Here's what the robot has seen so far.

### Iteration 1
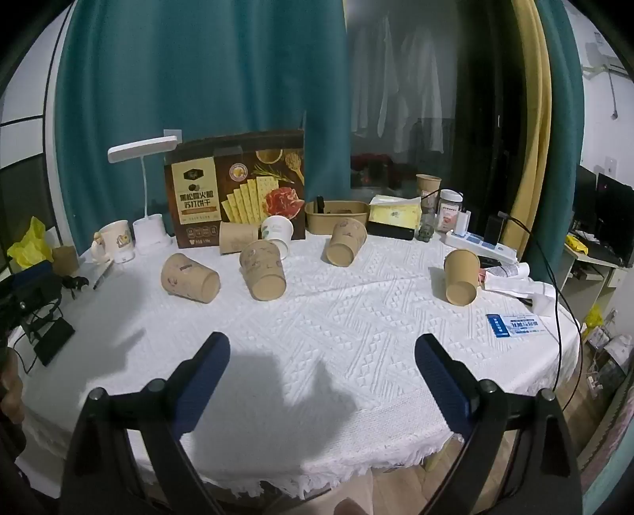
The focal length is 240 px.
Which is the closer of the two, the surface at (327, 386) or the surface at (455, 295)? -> surface at (327, 386)

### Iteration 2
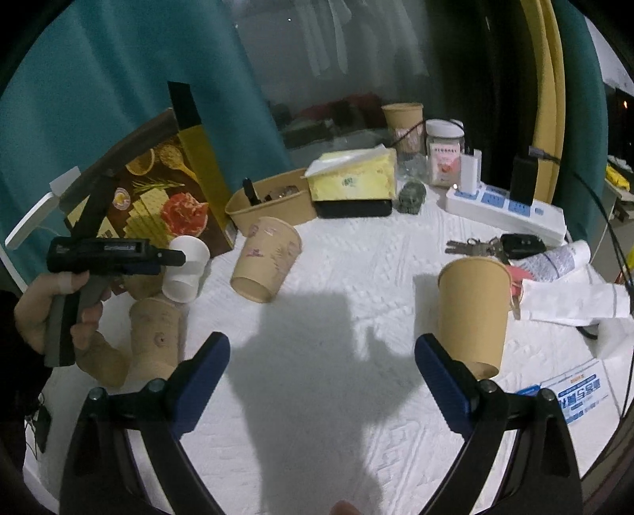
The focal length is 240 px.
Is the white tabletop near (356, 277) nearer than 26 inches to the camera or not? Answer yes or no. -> Yes
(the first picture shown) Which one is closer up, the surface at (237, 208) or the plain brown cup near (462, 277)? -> plain brown cup near (462, 277)
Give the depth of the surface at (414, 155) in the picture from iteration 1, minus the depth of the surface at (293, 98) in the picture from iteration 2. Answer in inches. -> 22.4
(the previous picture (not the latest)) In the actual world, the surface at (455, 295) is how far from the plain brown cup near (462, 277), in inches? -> 1.3
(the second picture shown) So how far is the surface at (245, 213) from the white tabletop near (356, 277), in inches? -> 8.4
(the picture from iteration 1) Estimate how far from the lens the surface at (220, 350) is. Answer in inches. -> 3.7
